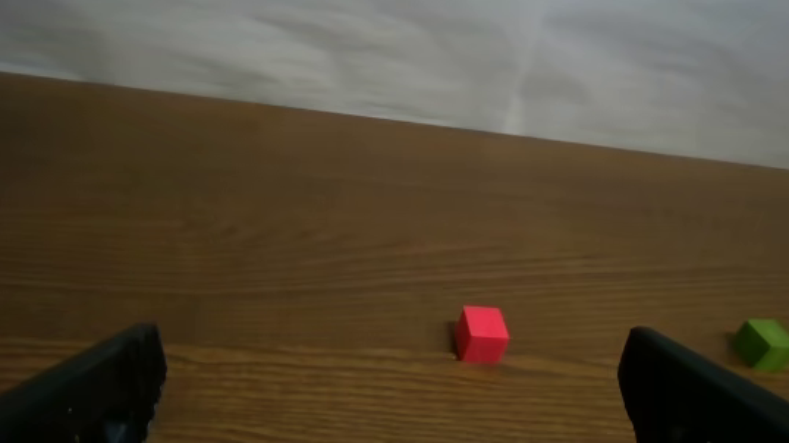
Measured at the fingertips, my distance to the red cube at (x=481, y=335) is 9 in.
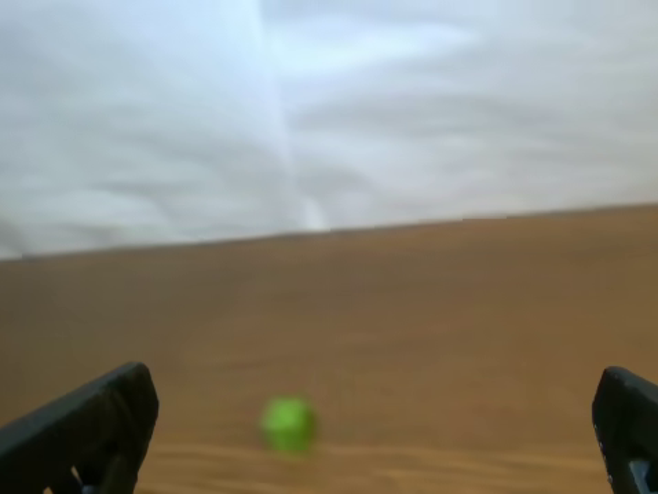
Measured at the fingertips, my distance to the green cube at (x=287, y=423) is 10 in.
